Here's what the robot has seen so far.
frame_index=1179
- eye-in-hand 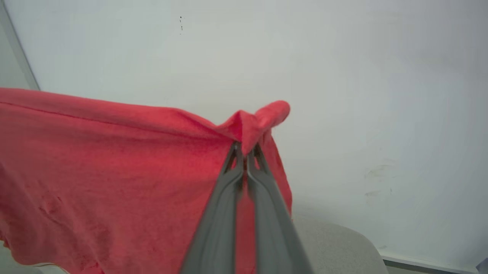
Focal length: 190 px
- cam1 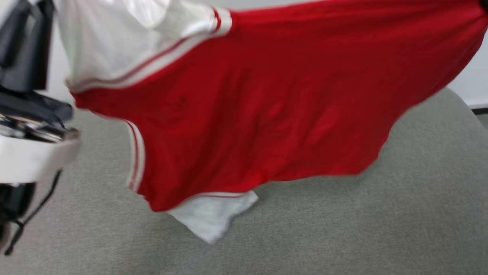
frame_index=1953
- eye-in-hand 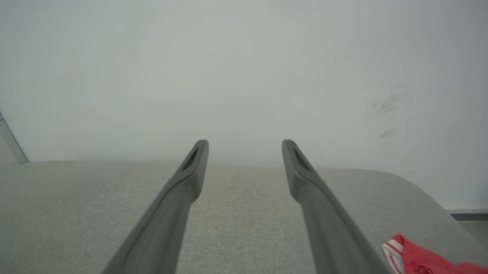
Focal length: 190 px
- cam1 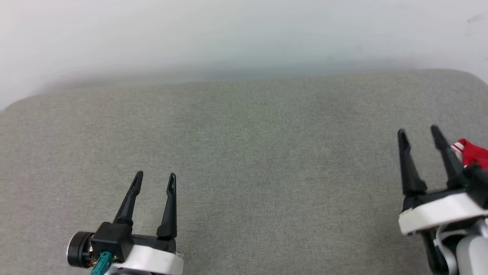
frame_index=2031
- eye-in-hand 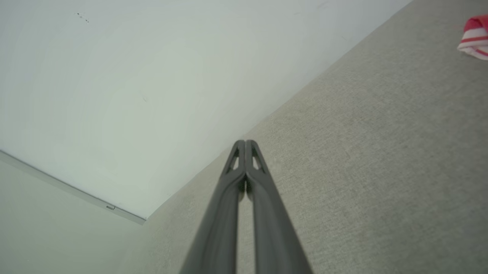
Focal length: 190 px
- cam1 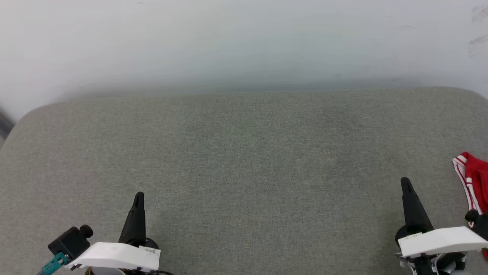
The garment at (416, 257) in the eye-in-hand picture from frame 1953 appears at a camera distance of 21.3 cm.
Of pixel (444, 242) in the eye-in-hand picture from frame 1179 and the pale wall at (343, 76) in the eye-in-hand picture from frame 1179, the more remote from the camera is pixel (444, 242) in the eye-in-hand picture from frame 1179.
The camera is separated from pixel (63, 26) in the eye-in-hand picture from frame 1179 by 61.6 cm.
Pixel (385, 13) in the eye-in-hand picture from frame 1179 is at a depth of 41.9 cm.
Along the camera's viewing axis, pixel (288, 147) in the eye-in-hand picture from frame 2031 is 29.1 cm out.
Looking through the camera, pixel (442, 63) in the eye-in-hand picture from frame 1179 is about 42.8 cm away.
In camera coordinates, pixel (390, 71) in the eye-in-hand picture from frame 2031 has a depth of 23.4 cm.
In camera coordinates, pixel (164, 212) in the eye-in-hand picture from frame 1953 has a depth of 6.5 cm.
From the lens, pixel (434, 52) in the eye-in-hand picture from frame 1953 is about 45.4 cm away.
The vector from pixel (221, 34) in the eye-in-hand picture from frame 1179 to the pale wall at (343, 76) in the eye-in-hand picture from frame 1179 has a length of 35.2 cm.
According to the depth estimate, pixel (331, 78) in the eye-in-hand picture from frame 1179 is 50.4 cm from the camera.
